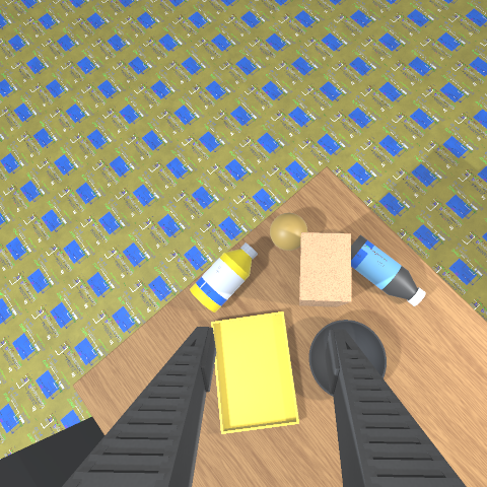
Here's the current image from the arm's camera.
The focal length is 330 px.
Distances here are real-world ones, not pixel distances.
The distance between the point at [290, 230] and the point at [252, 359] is 23 cm.
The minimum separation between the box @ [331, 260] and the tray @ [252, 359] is 3 cm.
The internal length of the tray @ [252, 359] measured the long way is 17 cm.
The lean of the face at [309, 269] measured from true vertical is 90°.
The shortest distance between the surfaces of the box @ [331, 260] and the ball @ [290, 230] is 1 cm.
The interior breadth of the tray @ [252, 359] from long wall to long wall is 12 cm.
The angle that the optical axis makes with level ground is 74°.
